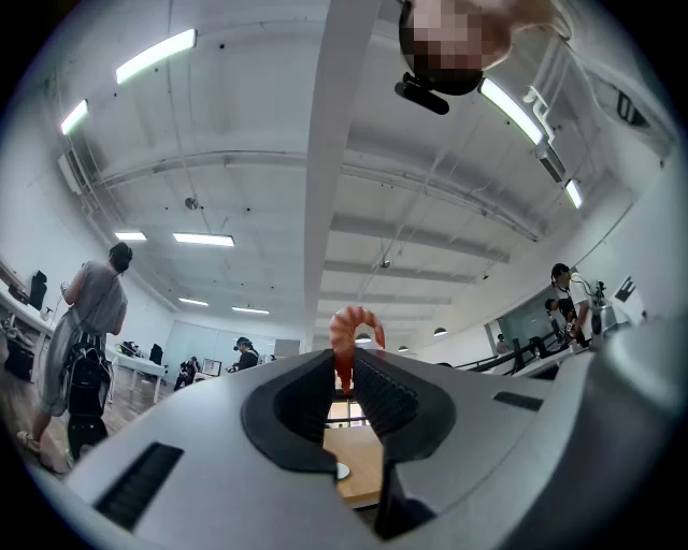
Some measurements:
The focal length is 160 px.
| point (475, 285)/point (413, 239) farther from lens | point (475, 285) |
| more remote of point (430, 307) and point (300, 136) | point (430, 307) |
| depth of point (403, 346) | 7.3 m |
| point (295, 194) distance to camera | 2.6 m |
